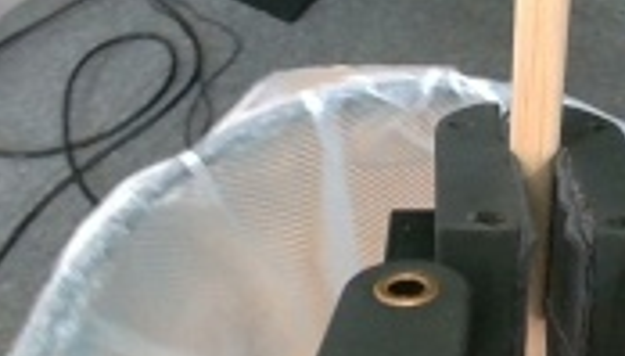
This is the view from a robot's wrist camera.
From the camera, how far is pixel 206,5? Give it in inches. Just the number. 66.1
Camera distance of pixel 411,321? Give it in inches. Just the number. 2.8
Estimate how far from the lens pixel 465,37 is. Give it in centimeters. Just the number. 151.3
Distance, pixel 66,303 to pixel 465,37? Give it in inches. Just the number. 53.3
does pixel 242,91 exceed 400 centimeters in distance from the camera No
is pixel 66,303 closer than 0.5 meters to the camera Yes
